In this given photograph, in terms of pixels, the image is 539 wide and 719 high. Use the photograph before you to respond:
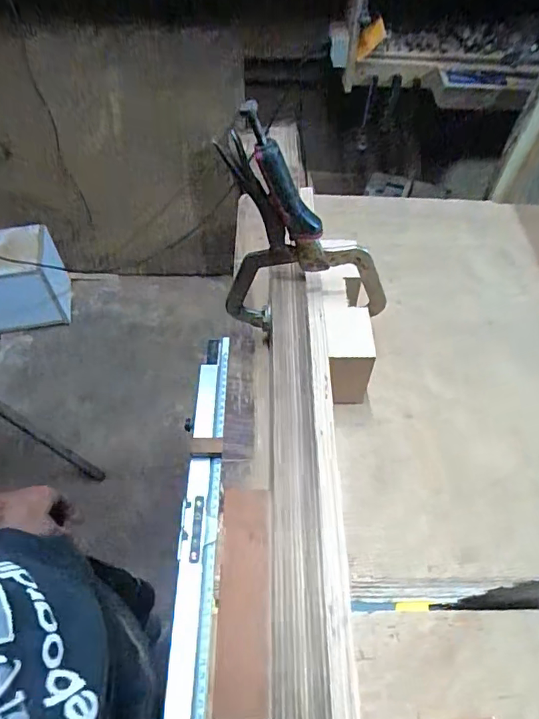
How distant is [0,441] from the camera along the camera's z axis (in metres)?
1.26

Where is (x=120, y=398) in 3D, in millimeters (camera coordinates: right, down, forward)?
(-553, 147, 1828)

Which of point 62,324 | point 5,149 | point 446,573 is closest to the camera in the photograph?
point 446,573

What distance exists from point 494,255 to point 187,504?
0.53m

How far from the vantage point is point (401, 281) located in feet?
2.13

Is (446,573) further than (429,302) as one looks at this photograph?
No

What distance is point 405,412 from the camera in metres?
0.53

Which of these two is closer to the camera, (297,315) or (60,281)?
(297,315)

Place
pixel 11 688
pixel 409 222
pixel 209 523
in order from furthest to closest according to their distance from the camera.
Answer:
pixel 409 222 > pixel 209 523 > pixel 11 688

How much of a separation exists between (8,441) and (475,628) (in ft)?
3.96

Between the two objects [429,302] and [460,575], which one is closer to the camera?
[460,575]

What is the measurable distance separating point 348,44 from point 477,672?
155.3 cm

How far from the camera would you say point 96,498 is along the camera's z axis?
1.34 m

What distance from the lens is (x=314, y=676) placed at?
0.31 meters

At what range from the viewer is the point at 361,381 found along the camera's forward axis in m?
0.50

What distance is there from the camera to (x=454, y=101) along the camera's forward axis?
153.5cm

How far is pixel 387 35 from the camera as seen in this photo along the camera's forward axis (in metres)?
1.37

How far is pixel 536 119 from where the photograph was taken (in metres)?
1.40

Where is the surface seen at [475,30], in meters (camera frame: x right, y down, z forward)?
(0.563, -0.895, 1.351)

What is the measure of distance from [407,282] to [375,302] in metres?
0.13

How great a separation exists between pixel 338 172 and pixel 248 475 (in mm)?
1851

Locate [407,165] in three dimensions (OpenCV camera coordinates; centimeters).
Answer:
(52.7, -73.5, 187.5)

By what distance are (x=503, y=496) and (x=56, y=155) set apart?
163.0 cm
